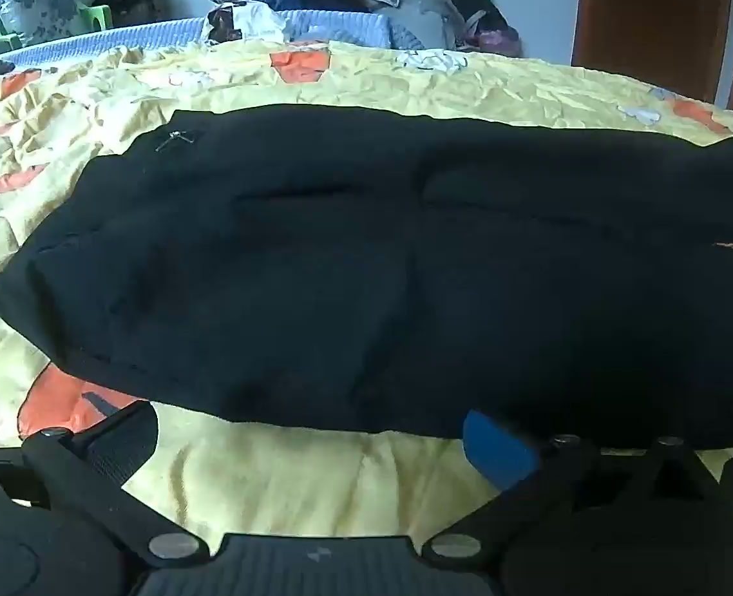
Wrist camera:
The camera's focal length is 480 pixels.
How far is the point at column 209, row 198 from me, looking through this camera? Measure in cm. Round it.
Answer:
27 centimetres
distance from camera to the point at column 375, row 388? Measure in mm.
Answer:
179 millimetres
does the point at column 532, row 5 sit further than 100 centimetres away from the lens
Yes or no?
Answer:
yes
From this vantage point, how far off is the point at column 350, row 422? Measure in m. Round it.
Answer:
0.17 metres
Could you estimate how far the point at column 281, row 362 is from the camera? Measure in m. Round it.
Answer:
0.19 metres
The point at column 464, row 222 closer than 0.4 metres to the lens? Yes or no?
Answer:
yes
